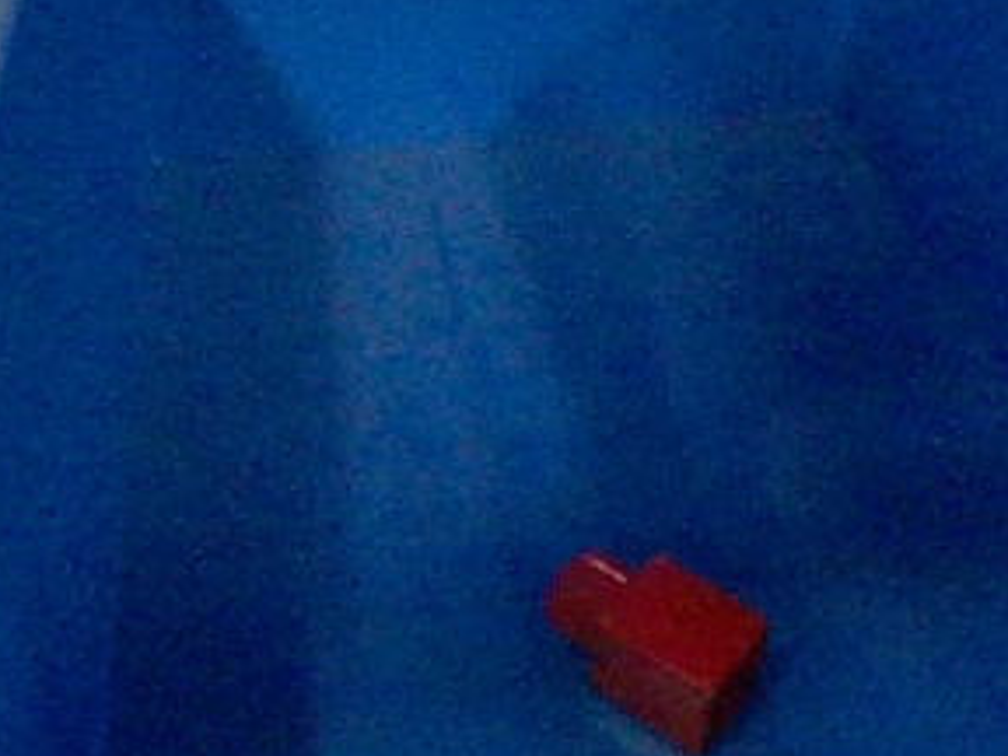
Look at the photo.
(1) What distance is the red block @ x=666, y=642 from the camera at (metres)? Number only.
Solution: 0.375
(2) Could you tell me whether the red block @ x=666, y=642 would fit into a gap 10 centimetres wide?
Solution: Yes
